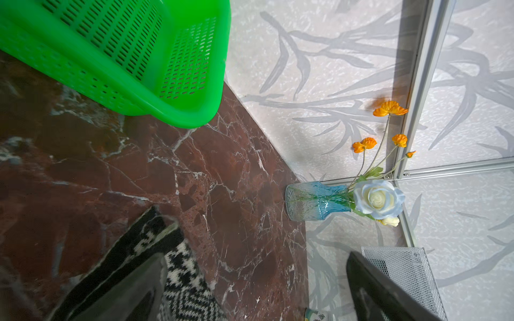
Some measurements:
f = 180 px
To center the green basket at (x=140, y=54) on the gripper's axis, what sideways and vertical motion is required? Go 14.7 centimetres left and 9.7 centimetres up.
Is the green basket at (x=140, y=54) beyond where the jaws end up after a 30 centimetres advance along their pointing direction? No.
